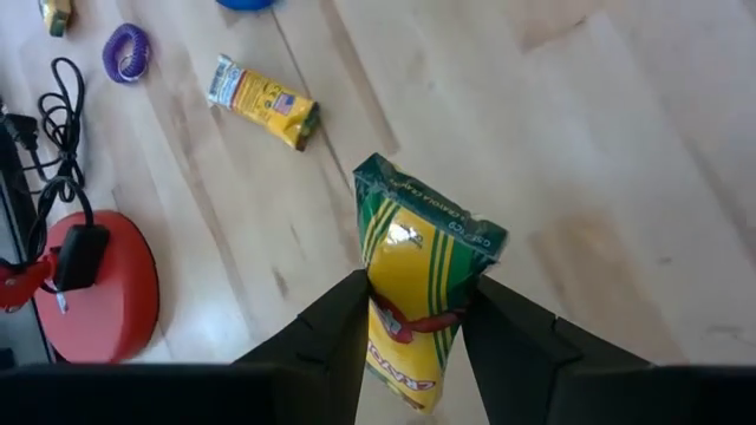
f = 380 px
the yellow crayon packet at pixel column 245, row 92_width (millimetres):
30
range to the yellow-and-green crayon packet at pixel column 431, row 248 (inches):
3.3
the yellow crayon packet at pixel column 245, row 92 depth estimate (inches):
10.5
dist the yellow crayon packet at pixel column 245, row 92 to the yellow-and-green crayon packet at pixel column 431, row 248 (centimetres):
23.0
